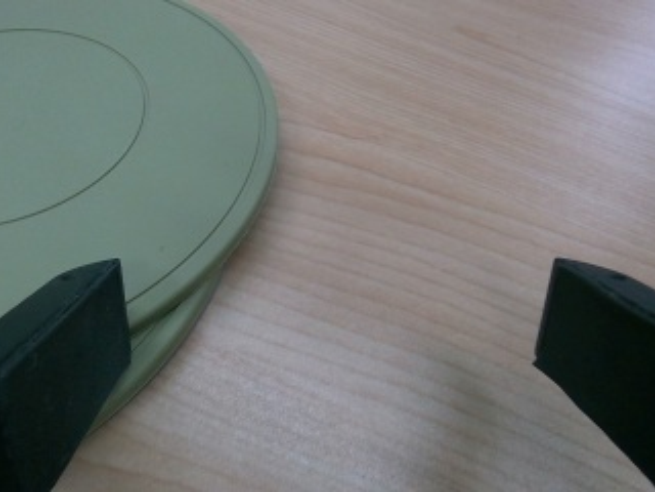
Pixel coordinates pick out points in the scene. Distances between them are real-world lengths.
### The point at (64, 265) to the point at (140, 181), how far?
about 25 mm

### what's the real distance the point at (344, 251) to the point at (459, 423)
about 54 mm

### Tell me which of the point at (140, 181) and the point at (54, 329) sits nearer to the lens.
the point at (54, 329)

### Give me the depth of the point at (344, 251).
about 132 mm

### Estimate the camera's range to the point at (119, 468).
about 93 mm

### How far is the point at (64, 265) from where the picture was taken?
about 89 mm

### How far is the point at (459, 423) from me, looking through this camera?
about 110 mm

